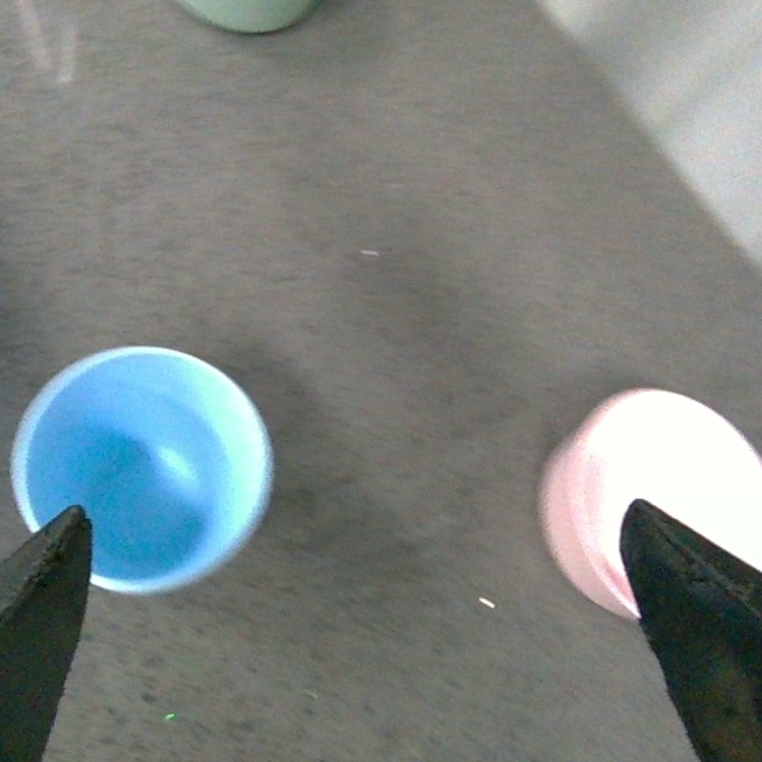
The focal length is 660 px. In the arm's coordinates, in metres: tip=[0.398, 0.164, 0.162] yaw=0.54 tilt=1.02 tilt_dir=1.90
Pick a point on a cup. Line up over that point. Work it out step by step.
Cup: at (144, 436)
Spot straight below the gripper: (154, 630)
Gap right in the picture ≈ -0.017 m
Gap up in the picture ≈ 0.071 m
Picture right, in the arm's axes = (cos(yaw), sin(yaw)) = (cos(0.54), sin(0.54)) = (0.858, 0.514)
Picture up, in the arm's axes = (-sin(yaw), cos(yaw)) = (-0.514, 0.858)
Move = gap right × picture right + gap up × picture up = -0.017 × (0.858, 0.514) + 0.071 × (-0.514, 0.858) = (-0.051, 0.052) m
New position = tip + move = (0.398, 0.164) + (-0.051, 0.052) = (0.347, 0.216) m
Length of the move = √((-0.051)² + 0.052²) = 0.073 m
Already lined up (within 0.02 m)? 0.073 ≥ 0.02, so no
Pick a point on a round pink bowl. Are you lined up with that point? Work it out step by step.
Round pink bowl: at (652, 445)
Spot straight below the gripper: (154, 630)
Gap right in the picture ≈ 0.258 m
Gap up in the picture ≈ 0.103 m
Picture right, in the arm's axes = (cos(yaw), sin(yaw)) = (cos(0.54), sin(0.54)) = (0.858, 0.514)
Picture up, in the arm's axes = (-sin(yaw), cos(yaw)) = (-0.514, 0.858)
Move = gap right × picture right + gap up × picture up = 0.258 × (0.858, 0.514) + 0.103 × (-0.514, 0.858) = (0.168, 0.221) m
New position = tip + move = (0.398, 0.164) + (0.168, 0.221) = (0.566, 0.385) m
Length of the move = √(0.168² + 0.221²) = 0.278 m
Lined up (within 0.02 m)? 0.278 ≥ 0.02, so no
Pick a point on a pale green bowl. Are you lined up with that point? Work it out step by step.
Pale green bowl: at (236, 0)
Spot straight below the gripper: (154, 630)
Gap right in the picture ≈ 0.002 m
Gap up in the picture ≈ 0.338 m
Picture right, in the arm's axes = (cos(yaw), sin(yaw)) = (cos(0.54), sin(0.54)) = (0.858, 0.514)
Picture up, in the arm's axes = (-sin(yaw), cos(yaw)) = (-0.514, 0.858)
Move = gap right × picture right + gap up × picture up = 0.002 × (0.858, 0.514) + 0.338 × (-0.514, 0.858) = (-0.172, 0.291) m
New position = tip + move = (0.398, 0.164) + (-0.172, 0.291) = (0.226, 0.455) m
Length of the move = √((-0.172)² + 0.291²) = 0.338 m
Lined up (within 0.02 m)? 0.338 ≥ 0.02, so no
